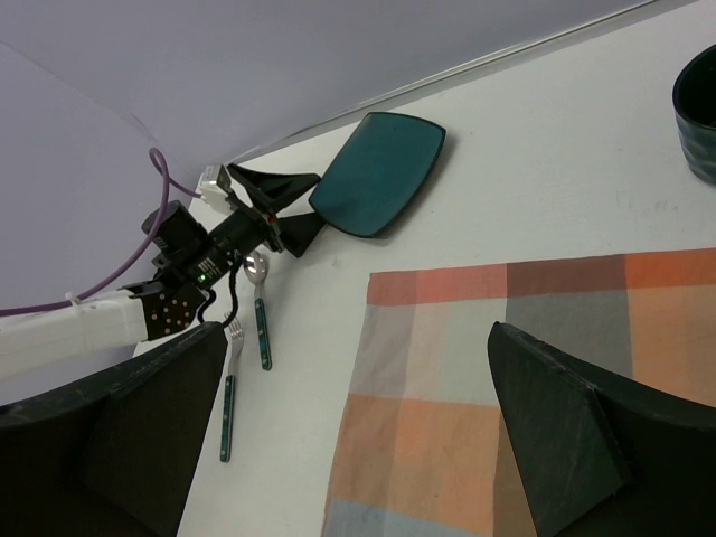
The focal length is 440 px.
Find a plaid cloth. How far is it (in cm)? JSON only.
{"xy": [423, 463], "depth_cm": 40.7}
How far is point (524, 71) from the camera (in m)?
0.54
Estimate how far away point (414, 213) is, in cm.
55.3
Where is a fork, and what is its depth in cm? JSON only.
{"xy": [235, 329], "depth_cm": 67.2}
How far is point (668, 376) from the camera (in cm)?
32.4
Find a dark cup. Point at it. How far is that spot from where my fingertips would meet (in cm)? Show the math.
Where the fingertips would meet: pixel (354, 328), depth ≈ 14.9 cm
Dark cup: pixel (695, 88), depth ≈ 34.1 cm
Ahead = object depth − fingertip depth = 34.1 − 14.9 = 19.2 cm
Right of the fingertips ≈ 26.7 cm
Down from the fingertips ≈ -16.0 cm
Straight-line distance = √(ahead² + right² + down²) = √(19.2² + 26.7² + (-16.0)²) = 36.6 cm
